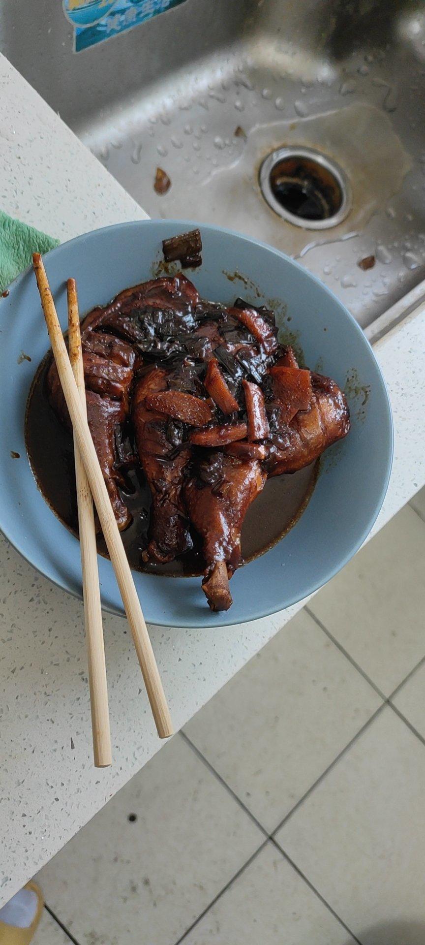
Judging from the image, the bamboo chopstick at 90,562 is about 22.5 cm long.
From the lens, the bamboo chopstick at 90,562 is about 43.1 cm away.
